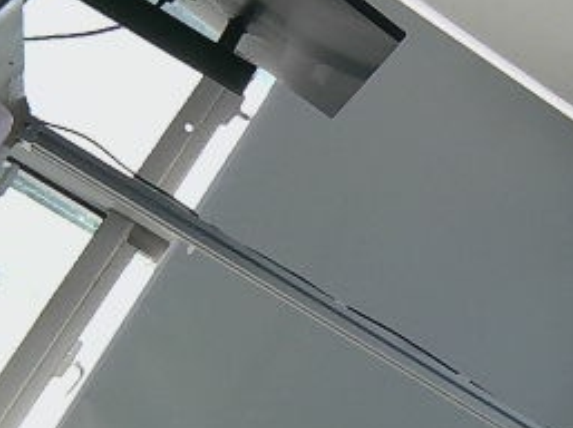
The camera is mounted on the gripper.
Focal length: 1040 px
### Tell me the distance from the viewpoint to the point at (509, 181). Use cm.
around 285.1 centimetres

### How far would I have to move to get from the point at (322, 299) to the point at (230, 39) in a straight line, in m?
around 0.390 metres

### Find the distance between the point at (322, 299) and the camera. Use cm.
around 143.6 centimetres

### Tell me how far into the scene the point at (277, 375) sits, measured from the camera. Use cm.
around 255.3 centimetres

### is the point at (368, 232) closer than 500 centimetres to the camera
yep

